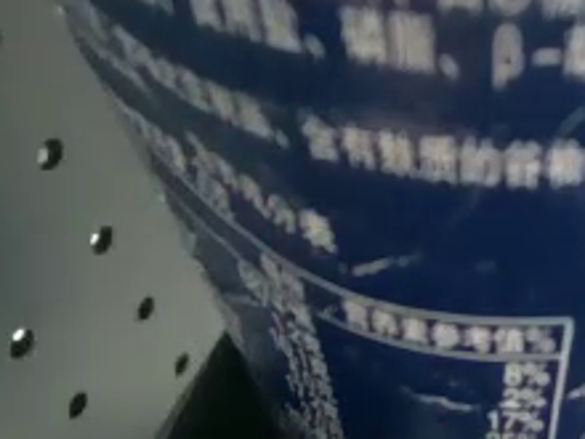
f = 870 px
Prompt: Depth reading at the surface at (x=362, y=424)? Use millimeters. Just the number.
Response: 64

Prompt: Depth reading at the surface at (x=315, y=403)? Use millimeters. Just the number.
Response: 66

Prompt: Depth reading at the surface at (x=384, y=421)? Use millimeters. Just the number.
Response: 62

